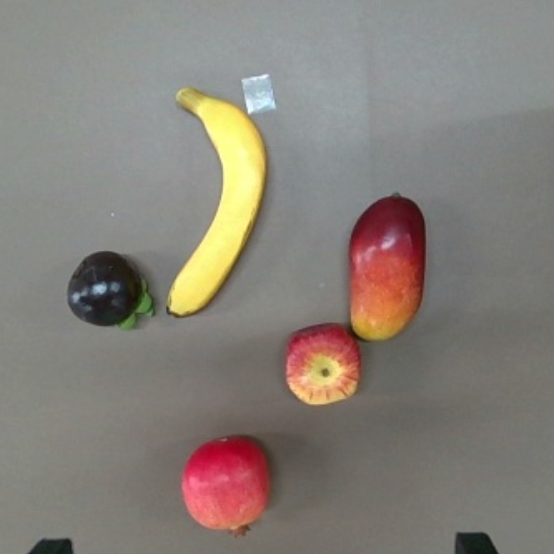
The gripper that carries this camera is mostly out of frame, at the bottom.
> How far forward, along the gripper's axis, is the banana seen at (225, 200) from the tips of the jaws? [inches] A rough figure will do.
Approx. 15 in.
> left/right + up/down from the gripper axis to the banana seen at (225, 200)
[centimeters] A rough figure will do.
The gripper should go 6 cm left and 12 cm up.
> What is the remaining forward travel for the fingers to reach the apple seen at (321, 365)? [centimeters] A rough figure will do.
Still 36 cm.
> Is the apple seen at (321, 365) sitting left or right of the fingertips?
Pretty sure it's right.
